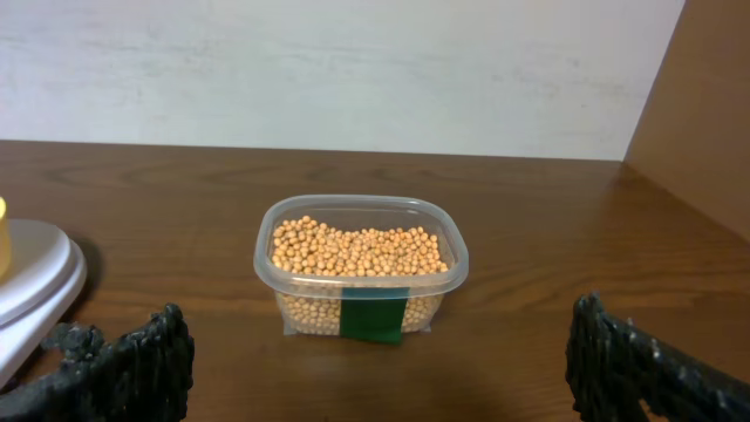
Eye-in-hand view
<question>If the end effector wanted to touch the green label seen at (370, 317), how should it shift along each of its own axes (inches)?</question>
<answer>left by 0.1 in, down by 4.6 in, forward by 5.8 in</answer>
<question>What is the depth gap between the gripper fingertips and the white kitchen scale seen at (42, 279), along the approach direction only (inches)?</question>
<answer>6.2 in</answer>
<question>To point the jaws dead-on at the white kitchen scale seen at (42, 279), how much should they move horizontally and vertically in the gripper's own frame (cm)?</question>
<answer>left by 24.3 cm, down by 9.1 cm</answer>
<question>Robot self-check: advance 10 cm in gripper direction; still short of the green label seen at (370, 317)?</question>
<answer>yes</answer>
